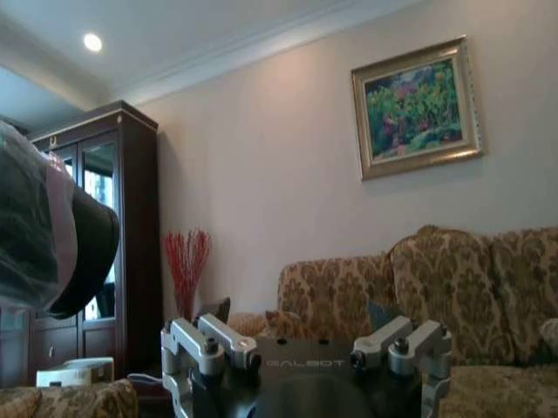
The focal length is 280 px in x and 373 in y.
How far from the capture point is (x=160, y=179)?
2609 millimetres

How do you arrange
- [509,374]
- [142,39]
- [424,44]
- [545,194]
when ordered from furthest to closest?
[142,39], [424,44], [545,194], [509,374]

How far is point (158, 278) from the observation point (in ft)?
8.017

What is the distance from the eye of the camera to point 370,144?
2089mm

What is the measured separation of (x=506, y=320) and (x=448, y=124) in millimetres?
1010

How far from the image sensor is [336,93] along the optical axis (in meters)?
2.208

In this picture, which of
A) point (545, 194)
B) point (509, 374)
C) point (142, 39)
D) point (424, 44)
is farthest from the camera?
point (142, 39)

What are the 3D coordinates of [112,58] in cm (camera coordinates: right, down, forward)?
(-149.9, -103.7, 250.3)

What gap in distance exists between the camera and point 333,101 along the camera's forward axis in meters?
2.209

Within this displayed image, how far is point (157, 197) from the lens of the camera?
2552 millimetres

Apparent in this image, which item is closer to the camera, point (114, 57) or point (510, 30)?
point (510, 30)

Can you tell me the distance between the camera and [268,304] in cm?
216.8

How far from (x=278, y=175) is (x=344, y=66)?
821 mm

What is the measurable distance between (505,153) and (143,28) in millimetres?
2739

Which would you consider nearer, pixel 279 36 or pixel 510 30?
pixel 510 30

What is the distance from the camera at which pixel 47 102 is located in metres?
2.576

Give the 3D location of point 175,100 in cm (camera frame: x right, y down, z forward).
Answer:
(-99.4, -80.1, 265.7)

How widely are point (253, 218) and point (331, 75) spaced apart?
3.464ft

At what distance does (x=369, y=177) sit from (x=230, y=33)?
148.9 centimetres

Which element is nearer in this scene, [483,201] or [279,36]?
[483,201]

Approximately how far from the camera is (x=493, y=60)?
1911mm

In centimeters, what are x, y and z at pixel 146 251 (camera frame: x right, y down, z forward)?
(-112.7, 23.3, 235.2)

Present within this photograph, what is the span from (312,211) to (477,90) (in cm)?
129.2
